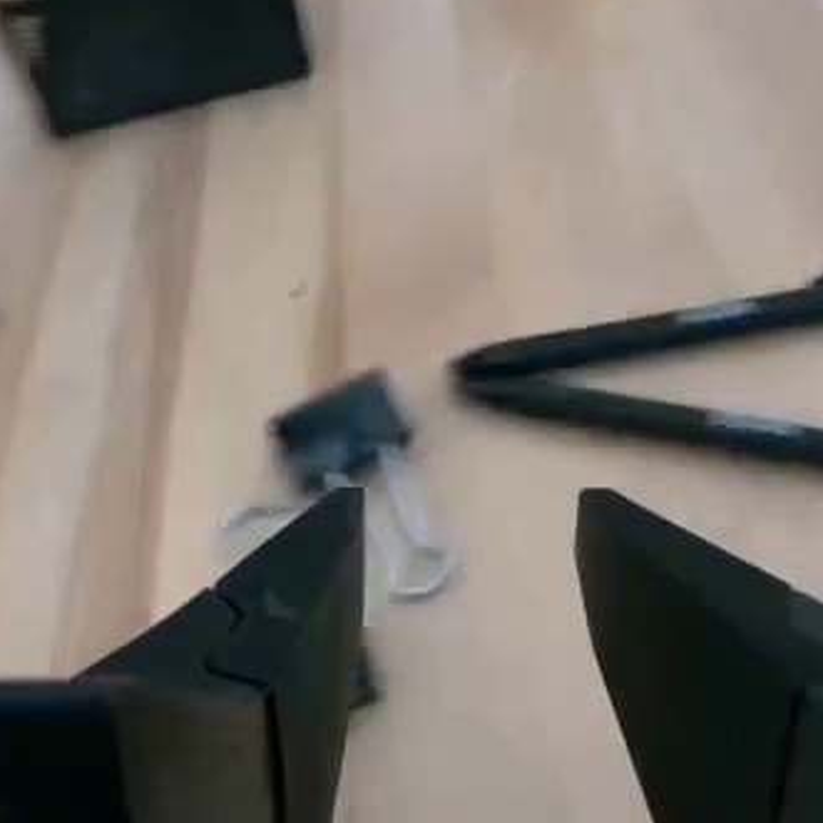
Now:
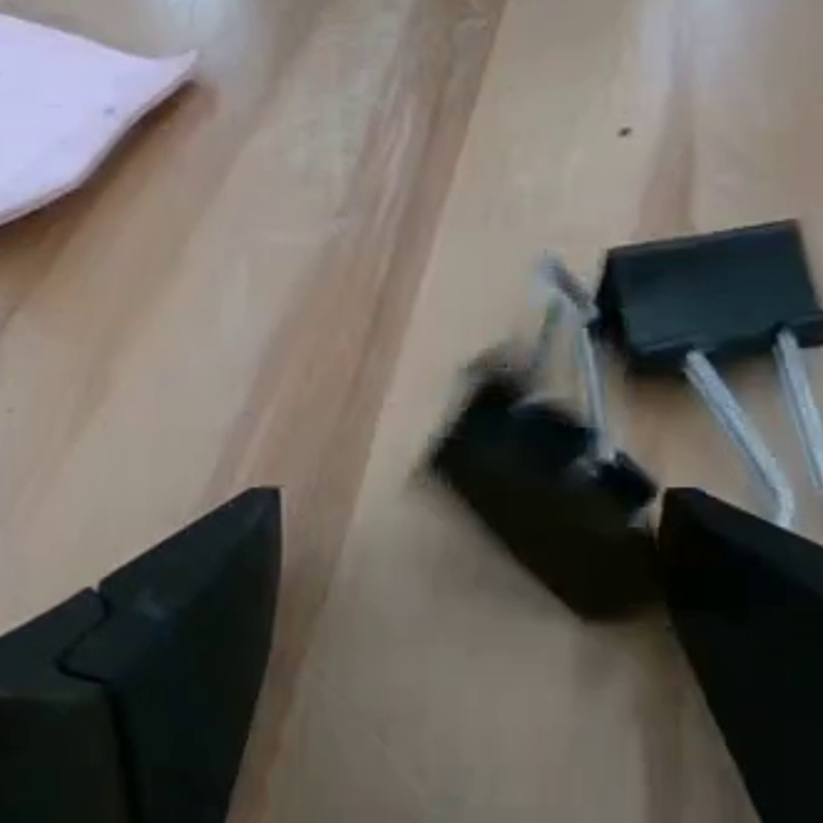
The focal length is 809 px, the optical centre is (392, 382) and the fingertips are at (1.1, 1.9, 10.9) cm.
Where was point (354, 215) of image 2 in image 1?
[115, 409]
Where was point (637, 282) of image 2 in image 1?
[293, 433]
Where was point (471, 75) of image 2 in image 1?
[184, 264]
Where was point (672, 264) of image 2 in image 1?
[311, 415]
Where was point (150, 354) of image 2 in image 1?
out of view
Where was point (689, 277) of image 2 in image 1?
[323, 421]
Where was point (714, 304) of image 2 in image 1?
[339, 436]
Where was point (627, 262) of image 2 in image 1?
[286, 421]
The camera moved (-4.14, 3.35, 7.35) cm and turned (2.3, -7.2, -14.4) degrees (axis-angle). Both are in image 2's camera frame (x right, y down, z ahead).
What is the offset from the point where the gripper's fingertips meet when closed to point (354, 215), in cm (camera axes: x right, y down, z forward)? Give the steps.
In image 1: (115, 409)
Lens distortion: small
Without the rotation = (115, 409) rotated by (-2.3, 7.2, 14.4) degrees = (221, 385)
Parallax in y = 385 - 215 = 170 px
Pixels from centre = 385 - 382 = 3 px
Depth = (focal length * move down - pixels from centre * move ahead) / parallax = (809 * 3.35 - 3 * 7.35) / 170 = (2710.15 - 22.05) / 170 = 2688.1 / 170 = 15.8 cm
Right of the camera = (x - centre x) * depth / focal length = (354 - 392) * 15.8 / 809 = -0.7 cm
Down from the camera = (y - centre y) * depth / focal length = (215 - 382) * 15.8 / 809 = -3.3 cm
Offset = (right, down, depth) - fingertips = (-0.7, -3.3, 15.8) - (1.1, 1.9, 10.9) = (-1.8, -5.2, 4.9) cm
Between the fingers? no
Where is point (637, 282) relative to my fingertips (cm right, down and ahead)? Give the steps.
In image 1: (293, 433)
Lens distortion: small
Without the rotation = (293, 433) rotated by (-2.3, 7.2, 14.4) degrees = (380, 451)
Parallax in x = 380 - 637 = -257 px
Pixels from centre = 380 - 392 = -12 px
Depth = (focal length * move right - pixels from centre * move ahead) / parallax = (809 * (-4.14) - (-12) * 7.35) / (-257) = (-3349.26 - (-88.2)) / (-257) = -3261.06 / (-257) = 12.7 cm
Right of the camera = (x - centre x) * depth / focal length = (637 - 392) * 12.7 / 809 = 3.8 cm
Down from the camera = (y - centre y) * depth / focal length = (282 - 382) * 12.7 / 809 = -1.6 cm
Offset = (right, down, depth) - fingertips = (3.8, -1.6, 12.7) - (1.1, 1.9, 10.9) = (2.7, -3.5, 1.8) cm
Between the fingers? no
